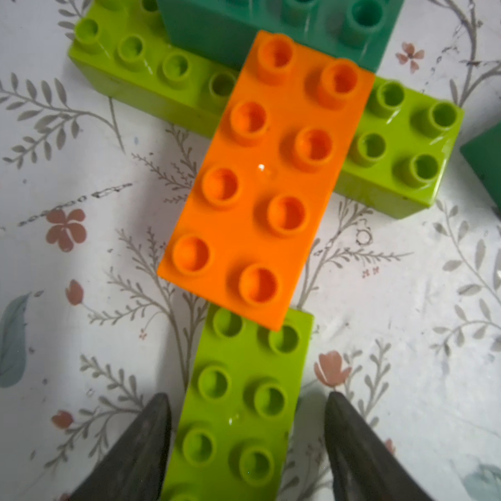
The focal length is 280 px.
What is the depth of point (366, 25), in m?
0.078
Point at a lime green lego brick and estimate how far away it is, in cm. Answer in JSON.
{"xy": [236, 420], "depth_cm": 7.7}
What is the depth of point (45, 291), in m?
0.099
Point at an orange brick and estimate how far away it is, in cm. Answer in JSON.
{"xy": [247, 225], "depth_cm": 7.1}
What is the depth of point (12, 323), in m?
0.097
